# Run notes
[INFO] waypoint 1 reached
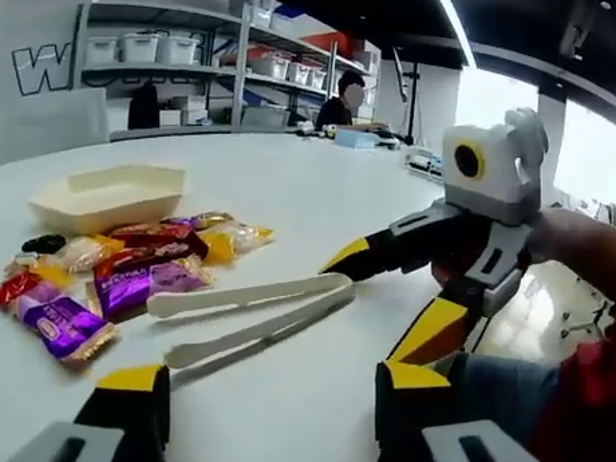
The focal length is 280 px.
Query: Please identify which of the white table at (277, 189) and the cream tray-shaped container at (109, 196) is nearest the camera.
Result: the cream tray-shaped container
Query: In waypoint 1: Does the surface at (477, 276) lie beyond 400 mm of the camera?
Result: no
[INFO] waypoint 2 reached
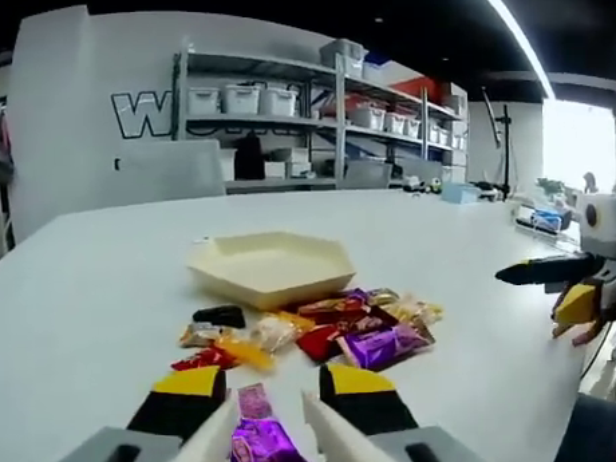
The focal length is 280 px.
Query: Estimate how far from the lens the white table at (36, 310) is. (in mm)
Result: approximately 216 mm
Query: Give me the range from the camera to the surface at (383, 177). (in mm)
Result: approximately 2421 mm
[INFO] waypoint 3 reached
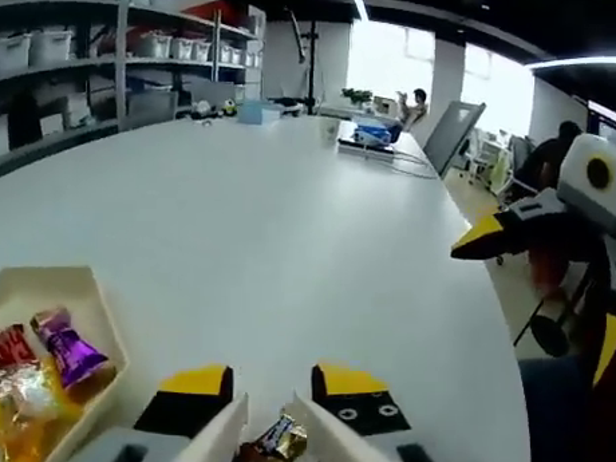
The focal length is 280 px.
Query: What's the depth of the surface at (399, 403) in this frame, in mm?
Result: approximately 158 mm
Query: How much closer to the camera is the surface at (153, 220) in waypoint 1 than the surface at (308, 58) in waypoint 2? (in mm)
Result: 2620 mm
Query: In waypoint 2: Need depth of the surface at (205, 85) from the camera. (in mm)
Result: approximately 2302 mm
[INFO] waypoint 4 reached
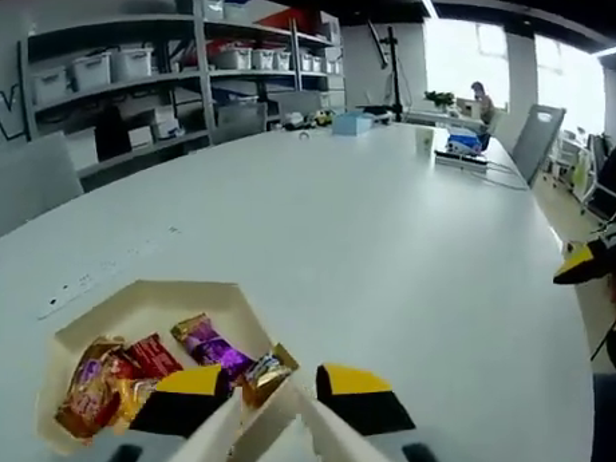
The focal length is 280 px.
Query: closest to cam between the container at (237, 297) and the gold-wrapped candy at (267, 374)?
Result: the gold-wrapped candy
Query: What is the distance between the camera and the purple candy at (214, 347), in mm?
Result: approximately 190 mm
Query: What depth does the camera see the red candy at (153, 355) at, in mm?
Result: approximately 181 mm
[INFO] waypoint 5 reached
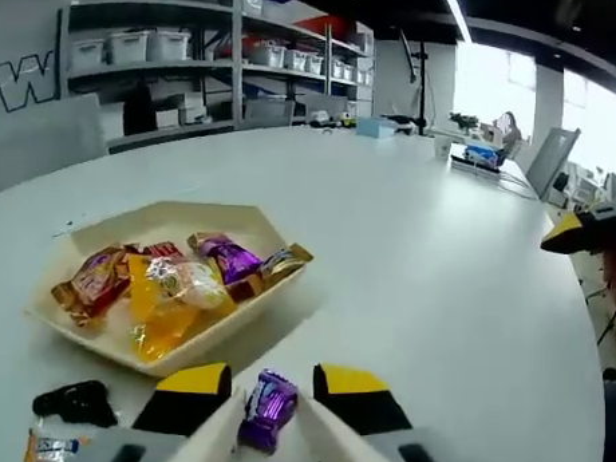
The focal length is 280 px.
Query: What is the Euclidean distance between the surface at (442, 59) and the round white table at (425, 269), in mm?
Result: approximately 5889 mm
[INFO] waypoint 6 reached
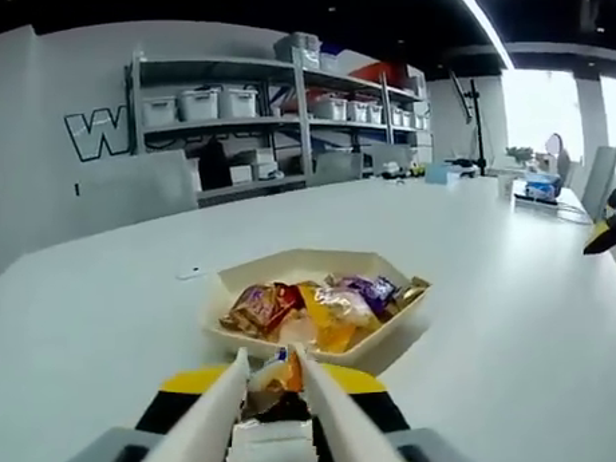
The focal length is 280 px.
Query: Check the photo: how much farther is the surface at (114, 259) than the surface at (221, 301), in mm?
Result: approximately 208 mm
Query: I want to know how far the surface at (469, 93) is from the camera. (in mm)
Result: approximately 1726 mm
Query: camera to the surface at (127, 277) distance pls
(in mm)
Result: approximately 388 mm
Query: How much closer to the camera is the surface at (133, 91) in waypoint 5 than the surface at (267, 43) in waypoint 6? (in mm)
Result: 936 mm
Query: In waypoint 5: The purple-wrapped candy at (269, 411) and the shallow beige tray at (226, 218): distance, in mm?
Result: approximately 197 mm
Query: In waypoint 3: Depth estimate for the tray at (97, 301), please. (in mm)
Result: approximately 169 mm
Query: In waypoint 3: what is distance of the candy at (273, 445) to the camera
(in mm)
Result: approximately 113 mm
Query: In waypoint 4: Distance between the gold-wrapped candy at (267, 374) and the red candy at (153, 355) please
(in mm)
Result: approximately 97 mm
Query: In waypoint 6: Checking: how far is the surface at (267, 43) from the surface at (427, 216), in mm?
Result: approximately 3205 mm
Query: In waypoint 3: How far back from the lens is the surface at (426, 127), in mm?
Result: approximately 4820 mm
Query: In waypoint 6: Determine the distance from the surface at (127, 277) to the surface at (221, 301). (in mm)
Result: approximately 235 mm
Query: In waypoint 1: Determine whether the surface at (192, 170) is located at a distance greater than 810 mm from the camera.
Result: no
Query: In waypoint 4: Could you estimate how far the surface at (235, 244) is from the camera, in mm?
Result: approximately 382 mm
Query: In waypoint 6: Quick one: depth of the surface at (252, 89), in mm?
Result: approximately 2816 mm
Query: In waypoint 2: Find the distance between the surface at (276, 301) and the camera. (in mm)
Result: approximately 273 mm
